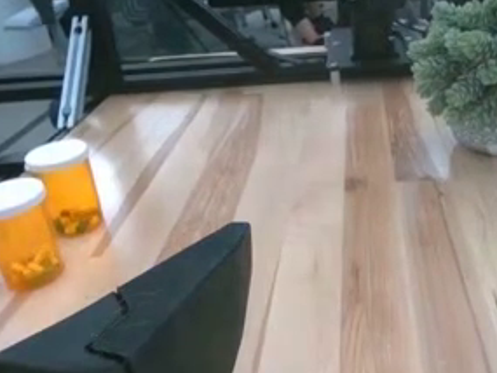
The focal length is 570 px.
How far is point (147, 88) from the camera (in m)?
0.78
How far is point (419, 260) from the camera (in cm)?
38.4
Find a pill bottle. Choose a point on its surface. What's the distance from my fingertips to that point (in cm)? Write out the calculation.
Where the fingertips would meet: pixel (390, 243), depth ~ 10.9 cm
Pill bottle: pixel (7, 204), depth ~ 35.4 cm
Forward = object depth - fingertip depth = 35.4 - 10.9 = 24.5 cm
Right of the fingertips ~ -21.5 cm
Down from the fingertips ~ 1.8 cm
Distance = sqrt(forward**2 + right**2 + down**2) = sqrt(24.5**2 + (-21.5)**2 + 1.8**2) = 32.6 cm
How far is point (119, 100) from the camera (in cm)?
75.6
